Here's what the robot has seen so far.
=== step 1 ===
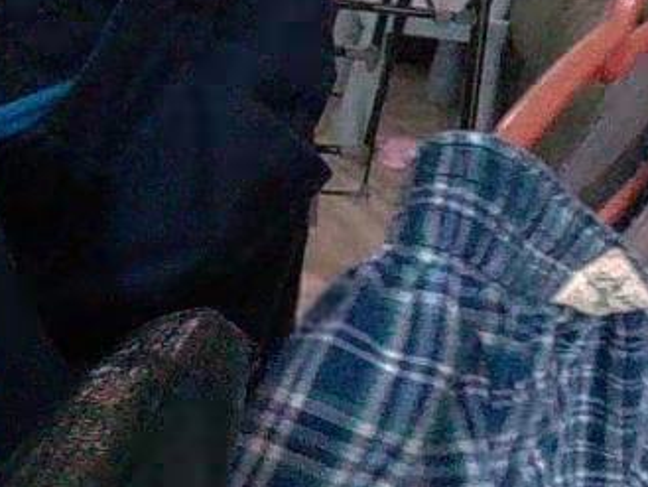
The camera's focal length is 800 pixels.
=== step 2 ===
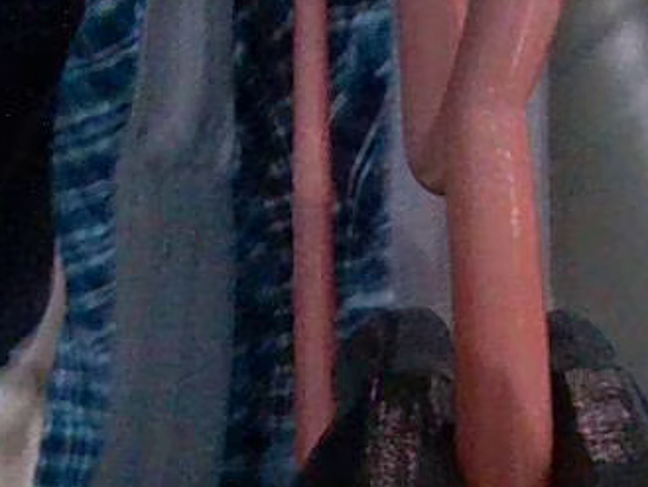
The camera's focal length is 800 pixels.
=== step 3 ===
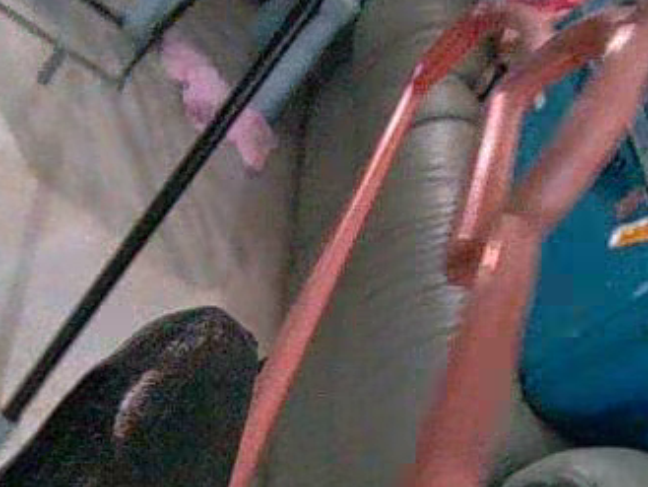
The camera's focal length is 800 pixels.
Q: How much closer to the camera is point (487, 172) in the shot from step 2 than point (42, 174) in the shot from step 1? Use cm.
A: 20.5 centimetres.
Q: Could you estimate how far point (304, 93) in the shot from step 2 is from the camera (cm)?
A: Approx. 14.0 centimetres.
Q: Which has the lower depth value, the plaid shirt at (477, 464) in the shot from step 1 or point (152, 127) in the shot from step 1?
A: The plaid shirt at (477, 464) in the shot from step 1.
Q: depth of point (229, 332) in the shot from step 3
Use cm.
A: Approx. 9.7 centimetres.
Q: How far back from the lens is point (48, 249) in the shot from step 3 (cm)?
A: Approx. 107.2 centimetres.
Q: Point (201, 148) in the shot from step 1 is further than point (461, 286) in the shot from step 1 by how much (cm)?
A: Approx. 11.1 centimetres.
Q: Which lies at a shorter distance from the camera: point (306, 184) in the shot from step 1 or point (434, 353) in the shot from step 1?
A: Point (434, 353) in the shot from step 1.
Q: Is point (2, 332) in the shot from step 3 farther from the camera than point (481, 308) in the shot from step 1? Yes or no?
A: Yes.
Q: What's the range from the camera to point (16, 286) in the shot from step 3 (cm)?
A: Approx. 100.7 centimetres.
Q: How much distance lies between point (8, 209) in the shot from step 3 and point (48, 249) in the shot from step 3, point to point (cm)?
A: Approx. 6.7 centimetres.
